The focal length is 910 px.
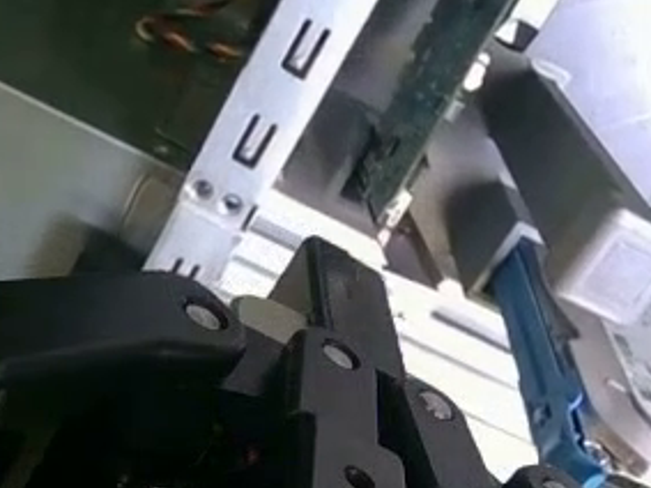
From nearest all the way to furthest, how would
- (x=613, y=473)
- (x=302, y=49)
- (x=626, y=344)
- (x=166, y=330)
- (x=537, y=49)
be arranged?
(x=166, y=330) < (x=302, y=49) < (x=613, y=473) < (x=626, y=344) < (x=537, y=49)

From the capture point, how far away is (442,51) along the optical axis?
304 mm

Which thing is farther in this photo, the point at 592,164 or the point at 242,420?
the point at 592,164

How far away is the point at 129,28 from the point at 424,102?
9.6 cm

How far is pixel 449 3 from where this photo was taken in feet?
1.042

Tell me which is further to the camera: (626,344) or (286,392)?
(626,344)

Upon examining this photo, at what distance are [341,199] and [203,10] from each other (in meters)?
0.086

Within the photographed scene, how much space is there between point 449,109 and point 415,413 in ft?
0.576

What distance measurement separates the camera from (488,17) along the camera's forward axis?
278 mm

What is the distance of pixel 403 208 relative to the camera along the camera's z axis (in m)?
0.299

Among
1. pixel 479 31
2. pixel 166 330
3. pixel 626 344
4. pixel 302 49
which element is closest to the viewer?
pixel 166 330

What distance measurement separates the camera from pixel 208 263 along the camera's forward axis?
0.673 feet

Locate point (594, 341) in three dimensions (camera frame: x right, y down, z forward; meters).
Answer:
(0.093, 0.034, 0.316)

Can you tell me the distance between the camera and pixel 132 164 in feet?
0.688

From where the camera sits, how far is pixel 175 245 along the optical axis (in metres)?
0.203

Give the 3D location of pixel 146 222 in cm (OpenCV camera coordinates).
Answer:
(-4.3, -0.5, 21.6)

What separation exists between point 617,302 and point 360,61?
155mm

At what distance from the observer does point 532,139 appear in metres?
0.322

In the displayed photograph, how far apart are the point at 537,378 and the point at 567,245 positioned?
0.212 ft

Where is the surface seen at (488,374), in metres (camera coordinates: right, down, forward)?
(0.077, 0.062, 0.428)

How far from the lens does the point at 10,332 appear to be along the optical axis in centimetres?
9.1

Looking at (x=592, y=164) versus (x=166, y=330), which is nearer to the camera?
(x=166, y=330)

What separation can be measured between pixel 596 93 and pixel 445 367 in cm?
14.2
